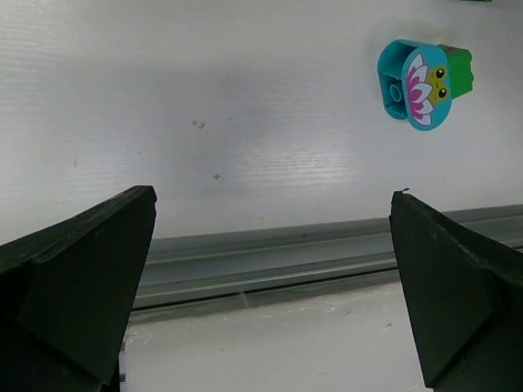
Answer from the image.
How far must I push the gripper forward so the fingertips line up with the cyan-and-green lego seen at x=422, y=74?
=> 14.9 centimeters
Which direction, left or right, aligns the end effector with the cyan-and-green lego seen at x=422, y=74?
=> right
